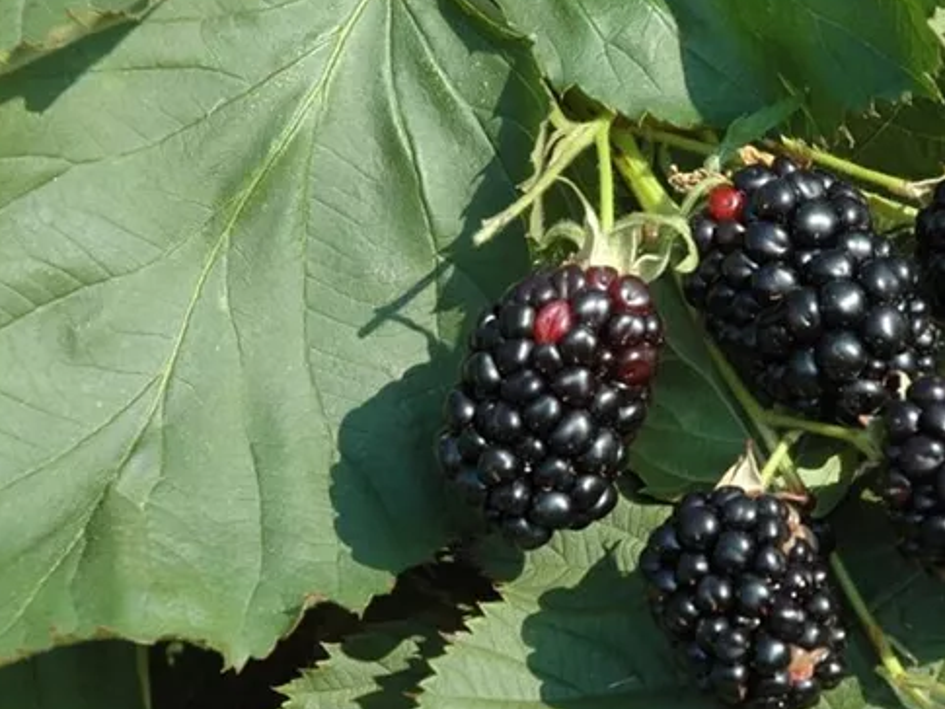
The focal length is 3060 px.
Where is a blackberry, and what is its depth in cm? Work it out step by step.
Location: (552, 400)
Endpoints: (499, 530), (604, 267)
Size in the image = sqrt((604 - 499)^2 + (530 - 267)^2) = 283 px
Real size: about 2.7 cm
Depth = focal length * real size / size in the image = 3060 * 2.7 / 283 = 29.2 cm
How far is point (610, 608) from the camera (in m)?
0.303
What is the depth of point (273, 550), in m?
0.301
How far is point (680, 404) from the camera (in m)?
0.305
